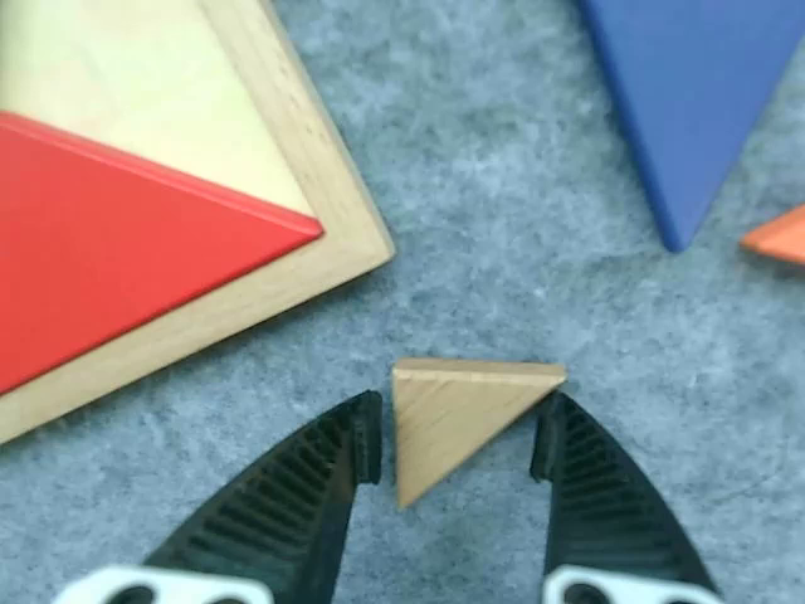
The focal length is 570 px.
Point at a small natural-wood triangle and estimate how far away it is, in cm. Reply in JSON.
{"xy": [454, 405], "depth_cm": 11.9}
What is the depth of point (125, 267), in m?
0.117
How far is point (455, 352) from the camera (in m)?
0.125
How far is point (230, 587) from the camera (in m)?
0.072
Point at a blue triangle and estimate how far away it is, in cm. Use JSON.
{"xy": [694, 68], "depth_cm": 9.6}
